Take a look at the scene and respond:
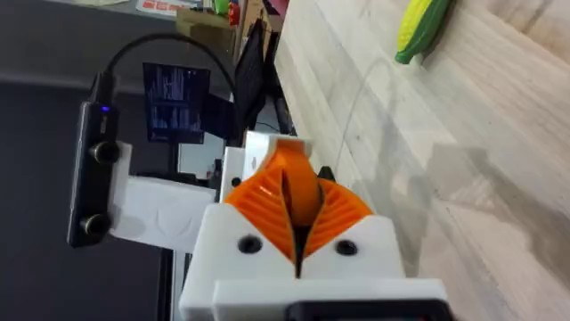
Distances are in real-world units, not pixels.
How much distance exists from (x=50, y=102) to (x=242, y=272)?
3447 mm

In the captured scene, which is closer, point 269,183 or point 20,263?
point 269,183

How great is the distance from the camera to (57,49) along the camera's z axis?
294.8 cm

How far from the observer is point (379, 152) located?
0.39 metres

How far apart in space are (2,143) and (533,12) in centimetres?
314.0

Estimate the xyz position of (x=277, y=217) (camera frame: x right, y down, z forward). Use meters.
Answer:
(-0.005, 0.029, 0.153)

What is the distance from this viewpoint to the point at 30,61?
2.90m

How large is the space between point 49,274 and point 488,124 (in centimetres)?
228.3

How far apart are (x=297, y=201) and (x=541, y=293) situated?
7.00 inches

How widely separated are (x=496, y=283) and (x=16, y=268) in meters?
2.34

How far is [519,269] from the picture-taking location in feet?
0.74

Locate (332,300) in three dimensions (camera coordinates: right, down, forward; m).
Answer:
(0.014, 0.045, 0.102)

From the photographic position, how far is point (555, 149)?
0.21 m

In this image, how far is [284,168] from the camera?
184 millimetres

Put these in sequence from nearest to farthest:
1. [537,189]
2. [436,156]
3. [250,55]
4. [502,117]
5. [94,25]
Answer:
[537,189]
[502,117]
[436,156]
[250,55]
[94,25]

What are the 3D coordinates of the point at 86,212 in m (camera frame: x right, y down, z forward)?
(-0.174, 0.049, 0.280)

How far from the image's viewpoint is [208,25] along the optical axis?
2454 mm

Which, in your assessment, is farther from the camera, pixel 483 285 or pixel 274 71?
pixel 274 71

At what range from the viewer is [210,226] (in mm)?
147

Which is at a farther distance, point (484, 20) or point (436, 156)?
point (436, 156)

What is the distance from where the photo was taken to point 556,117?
0.21 m

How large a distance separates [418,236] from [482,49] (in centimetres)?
17.9

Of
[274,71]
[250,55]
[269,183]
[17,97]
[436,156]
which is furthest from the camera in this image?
[17,97]
